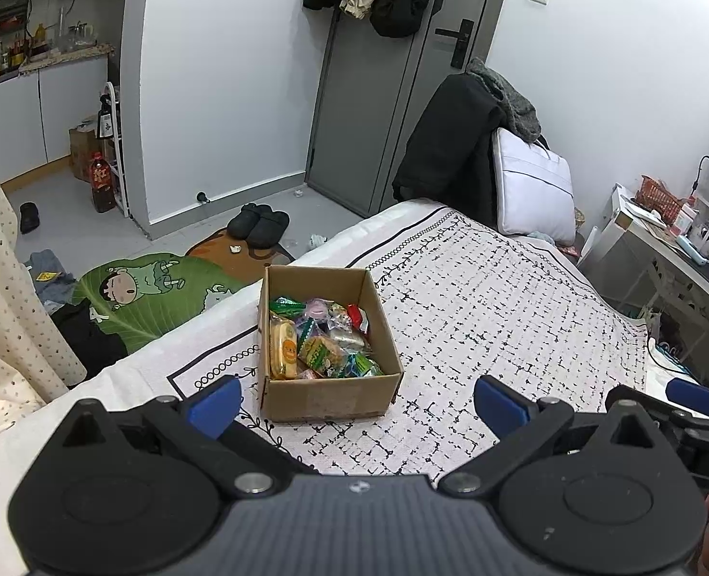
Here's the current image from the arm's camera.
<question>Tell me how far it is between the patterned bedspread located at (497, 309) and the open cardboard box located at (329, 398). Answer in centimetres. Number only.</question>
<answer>39.9</answer>
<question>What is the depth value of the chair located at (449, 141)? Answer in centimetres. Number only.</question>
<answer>80.5</answer>
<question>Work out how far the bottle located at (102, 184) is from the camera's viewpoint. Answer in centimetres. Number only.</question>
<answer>128.2</answer>
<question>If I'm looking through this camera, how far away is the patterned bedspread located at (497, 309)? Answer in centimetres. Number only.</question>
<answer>63.6</answer>
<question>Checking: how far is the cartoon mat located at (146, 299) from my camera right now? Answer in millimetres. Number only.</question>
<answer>1058</answer>
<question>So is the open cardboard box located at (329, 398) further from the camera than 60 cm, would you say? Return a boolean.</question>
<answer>False</answer>
